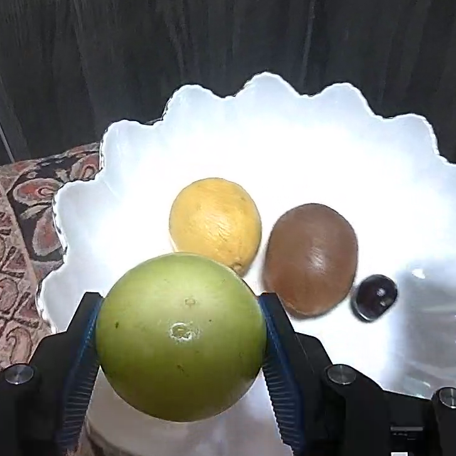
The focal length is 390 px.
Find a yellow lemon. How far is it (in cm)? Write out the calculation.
Pixel: (214, 224)
Opposite edges: (171, 204), (261, 238)
Apparent size = √((261 − 171)² + (238 − 204)²) = 96 px
Real size ≈ 5.4 cm
Distance = focal length × real size ÷ apparent size = 390 × 5.4 ÷ 96 = 21.9 cm
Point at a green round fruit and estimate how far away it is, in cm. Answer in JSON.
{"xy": [180, 336], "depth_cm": 8.6}
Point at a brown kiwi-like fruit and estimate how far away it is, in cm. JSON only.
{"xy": [312, 259], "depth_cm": 19.4}
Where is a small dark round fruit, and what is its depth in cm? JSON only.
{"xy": [372, 296], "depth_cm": 20.0}
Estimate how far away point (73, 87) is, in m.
0.40
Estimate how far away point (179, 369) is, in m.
0.08
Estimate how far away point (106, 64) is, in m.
0.40
